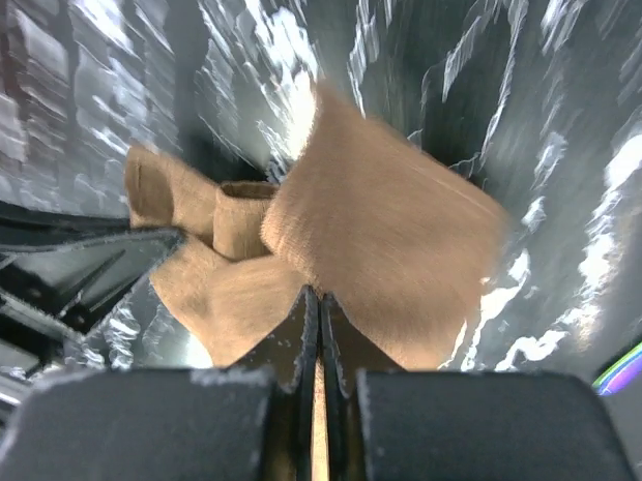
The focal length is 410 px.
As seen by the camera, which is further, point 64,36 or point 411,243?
point 64,36

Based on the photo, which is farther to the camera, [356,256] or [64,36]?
[64,36]

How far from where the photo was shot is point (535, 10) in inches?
7.22

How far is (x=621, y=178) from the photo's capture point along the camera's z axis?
20.0cm

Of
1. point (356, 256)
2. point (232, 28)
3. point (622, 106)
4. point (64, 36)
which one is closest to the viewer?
point (356, 256)

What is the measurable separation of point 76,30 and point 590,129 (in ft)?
1.003

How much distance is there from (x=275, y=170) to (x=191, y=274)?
8.2 cm

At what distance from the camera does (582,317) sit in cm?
23.4

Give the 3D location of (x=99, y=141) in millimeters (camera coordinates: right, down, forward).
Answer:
(-157, -71, 288)

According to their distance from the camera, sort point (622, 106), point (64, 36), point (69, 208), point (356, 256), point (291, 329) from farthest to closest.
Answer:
point (69, 208), point (64, 36), point (622, 106), point (356, 256), point (291, 329)

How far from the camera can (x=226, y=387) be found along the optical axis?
33 millimetres

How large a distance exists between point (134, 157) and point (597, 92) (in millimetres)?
251

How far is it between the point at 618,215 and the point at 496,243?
0.199 feet

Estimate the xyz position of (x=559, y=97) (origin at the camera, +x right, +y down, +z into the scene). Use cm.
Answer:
(11.5, -6.9, 19.4)

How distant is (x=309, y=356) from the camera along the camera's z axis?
0.283ft

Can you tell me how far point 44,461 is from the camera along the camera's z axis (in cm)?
3.0

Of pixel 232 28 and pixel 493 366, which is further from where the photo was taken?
pixel 493 366

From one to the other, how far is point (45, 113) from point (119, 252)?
15.5 centimetres

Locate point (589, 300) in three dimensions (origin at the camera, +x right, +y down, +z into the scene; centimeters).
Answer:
(15.4, 3.4, 22.9)

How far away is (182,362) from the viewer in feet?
1.184

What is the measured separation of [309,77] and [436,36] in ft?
0.229

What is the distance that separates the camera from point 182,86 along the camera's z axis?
251mm

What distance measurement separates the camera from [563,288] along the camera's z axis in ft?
0.756
